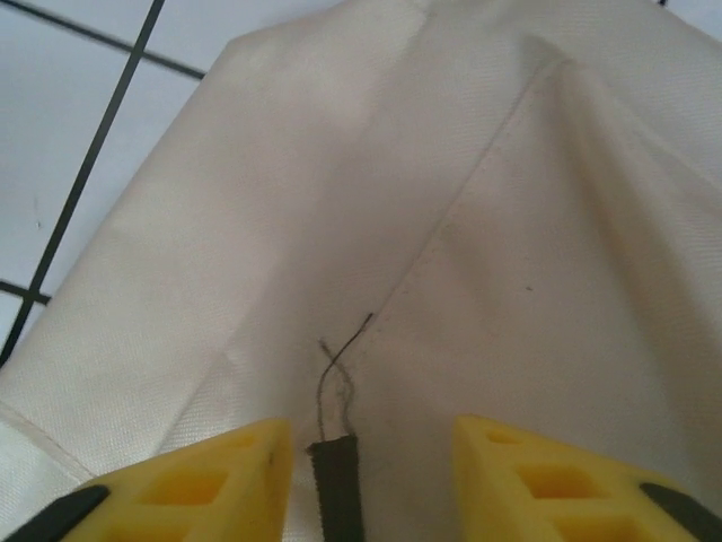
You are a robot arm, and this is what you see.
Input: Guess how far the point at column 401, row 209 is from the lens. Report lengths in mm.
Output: 124mm
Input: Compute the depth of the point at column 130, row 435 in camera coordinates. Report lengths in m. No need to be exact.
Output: 0.13m
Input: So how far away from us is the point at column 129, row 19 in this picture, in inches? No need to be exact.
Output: 7in
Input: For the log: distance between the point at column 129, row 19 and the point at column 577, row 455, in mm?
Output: 206mm
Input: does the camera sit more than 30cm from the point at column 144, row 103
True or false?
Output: False
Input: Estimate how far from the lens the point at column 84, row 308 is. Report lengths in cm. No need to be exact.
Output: 13cm
